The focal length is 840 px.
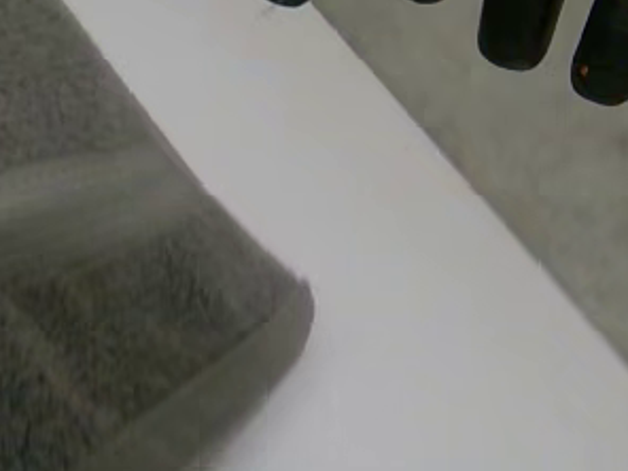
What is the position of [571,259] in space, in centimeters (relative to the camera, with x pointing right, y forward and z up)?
(19.7, 65.5, -1.9)

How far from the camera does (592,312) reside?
2.166ft

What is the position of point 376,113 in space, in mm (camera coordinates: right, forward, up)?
(45, 628, 89)

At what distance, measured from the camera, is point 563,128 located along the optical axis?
24.90 inches

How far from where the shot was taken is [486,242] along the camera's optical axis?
2.044 feet

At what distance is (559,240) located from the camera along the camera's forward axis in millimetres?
655

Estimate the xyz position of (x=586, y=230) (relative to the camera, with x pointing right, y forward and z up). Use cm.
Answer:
(20.5, 64.6, 0.3)

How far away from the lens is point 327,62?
24.50 inches

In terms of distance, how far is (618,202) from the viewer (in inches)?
24.91

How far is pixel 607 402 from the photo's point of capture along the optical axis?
0.60 m

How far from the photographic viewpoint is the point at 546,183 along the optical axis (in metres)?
0.65

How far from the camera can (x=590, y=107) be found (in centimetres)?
62.1
